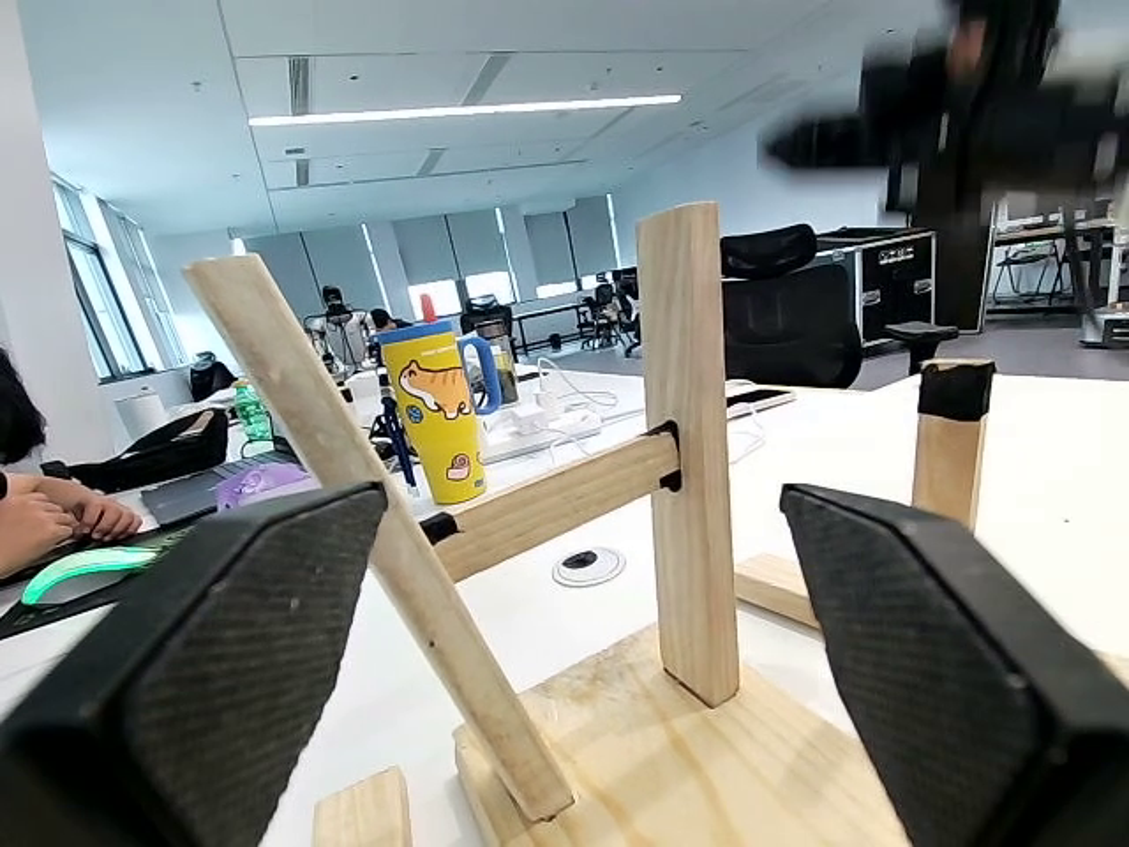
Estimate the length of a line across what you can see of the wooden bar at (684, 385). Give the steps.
Actual span ≈ 21.0 cm
Edge pixels: (677, 208), (698, 698)
Apparent span = √((698 − 677)² + (698 − 208)²) = 490 px
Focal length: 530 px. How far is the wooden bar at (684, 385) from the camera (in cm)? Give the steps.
Distance = focal length × actual span ÷ apparent span = 530 × 21.0 ÷ 490 = 22.7 cm
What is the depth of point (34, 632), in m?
0.507
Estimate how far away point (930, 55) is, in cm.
21.2
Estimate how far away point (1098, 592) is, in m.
0.283
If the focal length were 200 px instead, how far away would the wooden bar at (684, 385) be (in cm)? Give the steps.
Distance = focal length × actual span ÷ apparent span = 200 × 21.0 ÷ 490 = 8.6 cm
